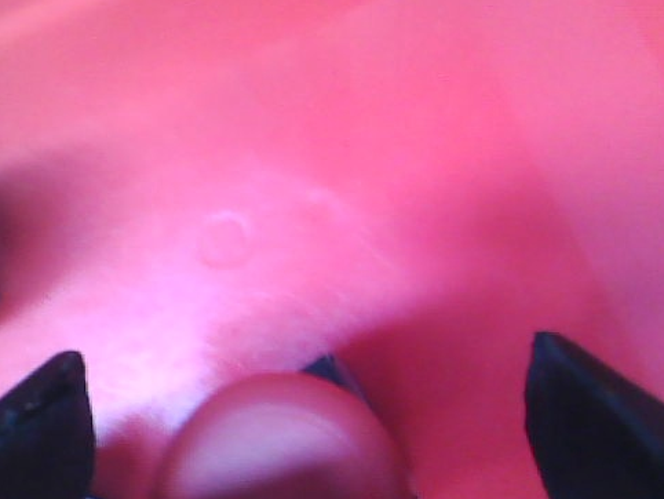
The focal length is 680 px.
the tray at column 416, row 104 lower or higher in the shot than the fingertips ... higher
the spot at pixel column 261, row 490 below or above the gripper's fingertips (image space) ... below
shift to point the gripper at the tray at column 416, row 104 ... right by 0.027 metres, then up by 0.034 metres
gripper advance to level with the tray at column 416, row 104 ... 0.081 metres
